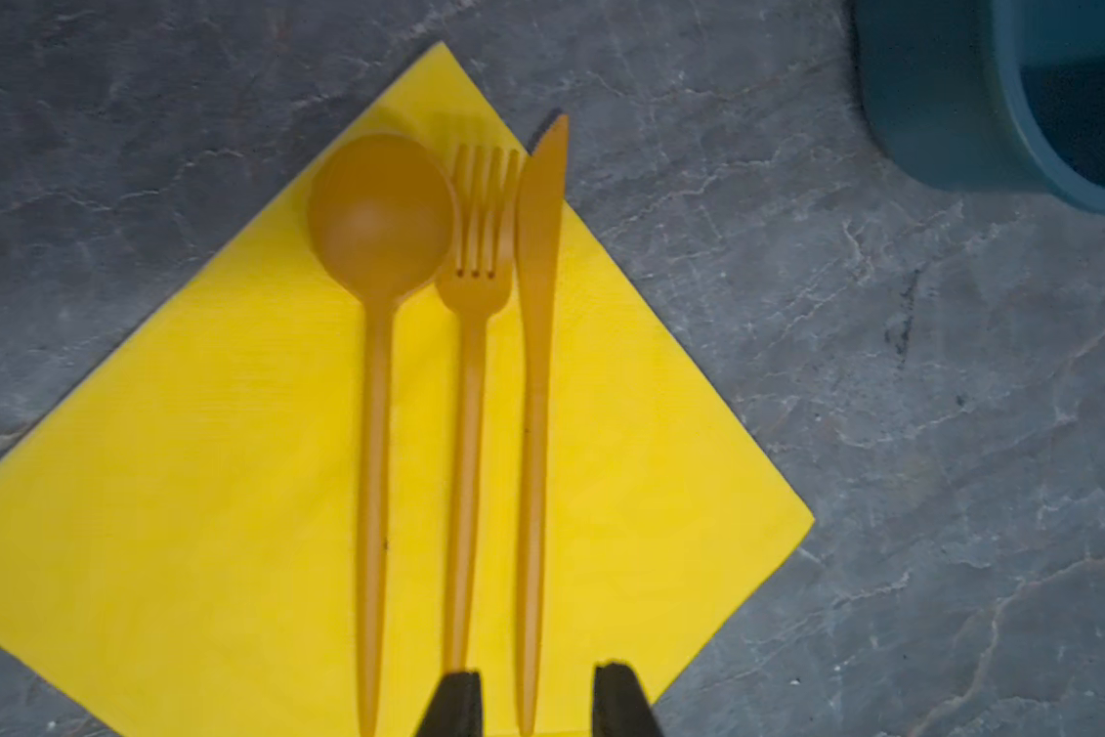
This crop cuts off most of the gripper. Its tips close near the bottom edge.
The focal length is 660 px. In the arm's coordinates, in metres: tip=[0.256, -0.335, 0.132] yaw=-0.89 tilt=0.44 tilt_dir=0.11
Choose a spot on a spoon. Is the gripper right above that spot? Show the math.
Spoon: pixel (385, 191)
Where the gripper would land: (425, 471)
Error right in the image ≈ -0.012 m
Error up in the image ≈ 0.079 m
Image right, in the arm's axes = (cos(yaw), sin(yaw)) = (cos(-0.89), sin(-0.89)) = (0.629, -0.777)
Image up, in the arm's axes = (-sin(yaw), cos(yaw)) = (0.777, 0.629)
Move = error right · image right + error up · image up = -0.012 · (0.629, -0.777) + 0.079 · (0.777, 0.629) = (0.054, 0.059) m
Goal = tip + move = (0.256, -0.335) + (0.054, 0.059) = (0.310, -0.276) m
Distance to move = √(0.054² + 0.059²) = 0.080 m
Lined up (within 0.02 m)? 0.080 ≥ 0.02, so no
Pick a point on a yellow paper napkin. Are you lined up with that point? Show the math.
Yellow paper napkin: pixel (144, 553)
Where the gripper would land: (425, 471)
Error right in the image ≈ -0.082 m
Error up in the image ≈ -0.017 m
Image right, in the arm's axes = (cos(yaw), sin(yaw)) = (cos(-0.89), sin(-0.89)) = (0.629, -0.777)
Image up, in the arm's axes = (-sin(yaw), cos(yaw)) = (0.777, 0.629)
Move = error right · image right + error up · image up = -0.082 · (0.629, -0.777) + (-0.017) · (0.777, 0.629) = (-0.065, 0.053) m
Goal = tip + move = (0.256, -0.335) + (-0.065, 0.053) = (0.191, -0.282) m
Distance to move = √((-0.065)² + 0.053²) = 0.084 m
Lined up (within 0.02 m)? 0.084 ≥ 0.02, so no
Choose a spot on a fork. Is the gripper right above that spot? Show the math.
Fork: pixel (476, 277)
Where the gripper would land: (425, 471)
Error right in the image ≈ 0.016 m
Error up in the image ≈ 0.056 m
Image right, in the arm's axes = (cos(yaw), sin(yaw)) = (cos(-0.89), sin(-0.89)) = (0.629, -0.777)
Image up, in the arm's axes = (-sin(yaw), cos(yaw)) = (0.777, 0.629)
Move = error right · image right + error up · image up = 0.016 · (0.629, -0.777) + 0.056 · (0.777, 0.629) = (0.054, 0.023) m
Goal = tip + move = (0.256, -0.335) + (0.054, 0.023) = (0.310, -0.312) m
Distance to move = √(0.054² + 0.023²) = 0.059 m
Lined up (within 0.02 m)? 0.059 ≥ 0.02, so no
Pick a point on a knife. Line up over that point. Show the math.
Knife: pixel (541, 183)
Where the gripper would land: (425, 471)
Error right in the image ≈ 0.037 m
Error up in the image ≈ 0.083 m
Image right, in the arm's axes = (cos(yaw), sin(yaw)) = (cos(-0.89), sin(-0.89)) = (0.629, -0.777)
Image up, in the arm's axes = (-sin(yaw), cos(yaw)) = (0.777, 0.629)
Move = error right · image right + error up · image up = 0.037 · (0.629, -0.777) + 0.083 · (0.777, 0.629) = (0.088, 0.023) m
Goal = tip + move = (0.256, -0.335) + (0.088, 0.023) = (0.344, -0.312) m
Distance to move = √(0.088² + 0.023²) = 0.091 m
Already lined up (within 0.02 m)? 0.091 ≥ 0.02, so no
